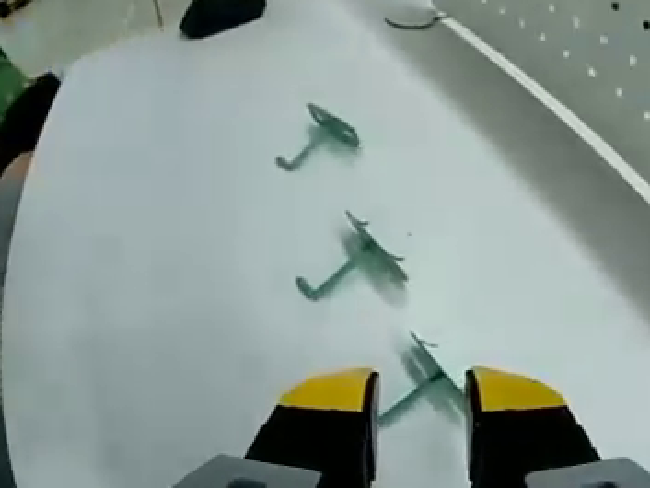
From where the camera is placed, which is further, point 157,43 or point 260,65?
point 157,43

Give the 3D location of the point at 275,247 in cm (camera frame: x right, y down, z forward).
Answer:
(-2.6, 0.2, 20.1)

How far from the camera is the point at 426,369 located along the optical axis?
15.7cm

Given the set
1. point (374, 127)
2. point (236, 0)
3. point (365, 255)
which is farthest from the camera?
point (236, 0)

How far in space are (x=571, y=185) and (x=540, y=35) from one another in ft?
0.396

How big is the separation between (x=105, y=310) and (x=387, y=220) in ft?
0.541

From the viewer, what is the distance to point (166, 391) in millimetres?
163

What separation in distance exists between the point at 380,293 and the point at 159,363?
113 millimetres

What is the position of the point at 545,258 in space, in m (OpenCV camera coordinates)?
(0.112, 0.010, 0.177)

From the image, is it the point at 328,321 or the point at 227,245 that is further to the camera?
the point at 227,245

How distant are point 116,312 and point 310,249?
0.373 ft

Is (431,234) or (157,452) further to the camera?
(431,234)

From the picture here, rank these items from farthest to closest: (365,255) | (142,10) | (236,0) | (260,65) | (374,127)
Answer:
(142,10) → (236,0) → (260,65) → (374,127) → (365,255)

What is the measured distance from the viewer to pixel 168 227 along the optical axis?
0.217 m

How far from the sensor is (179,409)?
15.8 centimetres

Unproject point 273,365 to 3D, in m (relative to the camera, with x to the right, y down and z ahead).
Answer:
(-0.024, 0.053, 0.166)

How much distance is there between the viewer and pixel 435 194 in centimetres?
21.0

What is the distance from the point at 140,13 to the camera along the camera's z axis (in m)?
2.593

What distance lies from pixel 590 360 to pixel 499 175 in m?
0.121

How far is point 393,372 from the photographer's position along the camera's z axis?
0.518 feet

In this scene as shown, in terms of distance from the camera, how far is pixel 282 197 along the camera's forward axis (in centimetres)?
22.0

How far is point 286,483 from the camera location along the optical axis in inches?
2.51

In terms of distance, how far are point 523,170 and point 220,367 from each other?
0.665 ft
